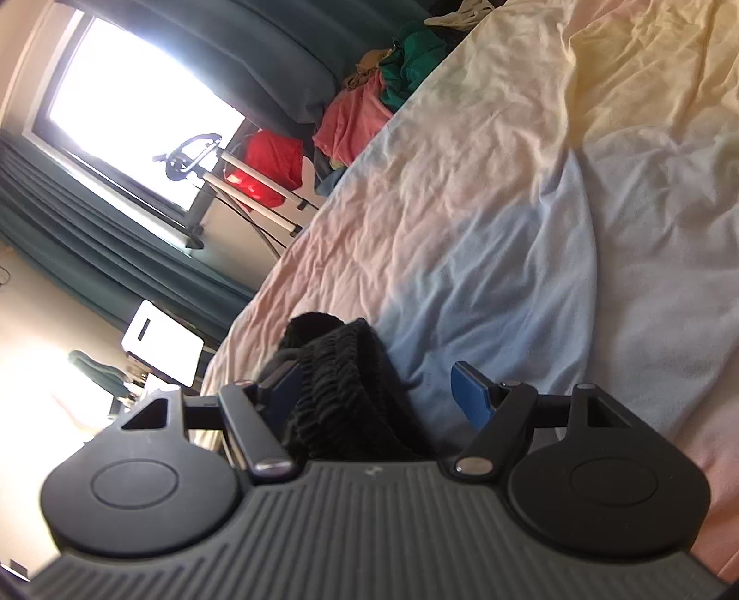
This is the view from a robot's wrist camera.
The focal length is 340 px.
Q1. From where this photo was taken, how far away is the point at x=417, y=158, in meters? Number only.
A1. 0.463

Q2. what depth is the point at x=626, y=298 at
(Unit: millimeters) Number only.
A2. 160

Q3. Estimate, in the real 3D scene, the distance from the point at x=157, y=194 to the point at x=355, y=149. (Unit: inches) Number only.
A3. 51.3

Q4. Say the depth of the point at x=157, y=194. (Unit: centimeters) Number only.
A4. 171.1

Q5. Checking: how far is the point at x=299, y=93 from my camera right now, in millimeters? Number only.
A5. 1437

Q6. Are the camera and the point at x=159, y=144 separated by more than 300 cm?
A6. nope

